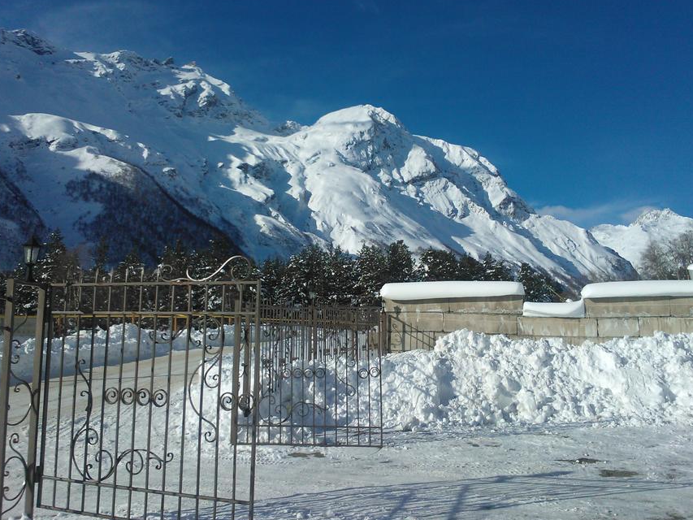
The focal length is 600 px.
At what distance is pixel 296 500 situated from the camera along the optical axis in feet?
20.5

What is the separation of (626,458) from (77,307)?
7.01 m

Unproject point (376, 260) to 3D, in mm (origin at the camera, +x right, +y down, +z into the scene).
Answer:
(2403, 35, 47720)

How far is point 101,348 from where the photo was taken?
22.8 metres

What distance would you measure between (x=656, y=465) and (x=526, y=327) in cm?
717

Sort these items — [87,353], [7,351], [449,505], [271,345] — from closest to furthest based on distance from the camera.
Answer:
[7,351]
[449,505]
[271,345]
[87,353]

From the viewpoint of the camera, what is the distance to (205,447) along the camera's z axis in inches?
346

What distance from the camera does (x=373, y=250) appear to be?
2078 inches

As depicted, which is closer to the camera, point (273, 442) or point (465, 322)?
point (273, 442)

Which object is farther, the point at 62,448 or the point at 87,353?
the point at 87,353

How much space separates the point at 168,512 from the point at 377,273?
40801 mm

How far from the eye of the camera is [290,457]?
27.8 ft

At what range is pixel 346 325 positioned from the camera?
1498cm

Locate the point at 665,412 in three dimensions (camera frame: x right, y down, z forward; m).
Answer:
(5.61, 2.67, 10.64)

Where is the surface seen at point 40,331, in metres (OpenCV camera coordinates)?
(-2.75, 0.64, 5.34)

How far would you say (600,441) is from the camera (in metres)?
9.02

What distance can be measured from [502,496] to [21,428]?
8.20 metres

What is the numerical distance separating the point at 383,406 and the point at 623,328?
6410 millimetres

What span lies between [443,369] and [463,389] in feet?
1.81

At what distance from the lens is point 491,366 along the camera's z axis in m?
12.0

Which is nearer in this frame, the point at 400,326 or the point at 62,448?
the point at 62,448

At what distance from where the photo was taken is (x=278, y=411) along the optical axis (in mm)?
10314

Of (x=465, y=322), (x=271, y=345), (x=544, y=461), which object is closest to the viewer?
(x=544, y=461)
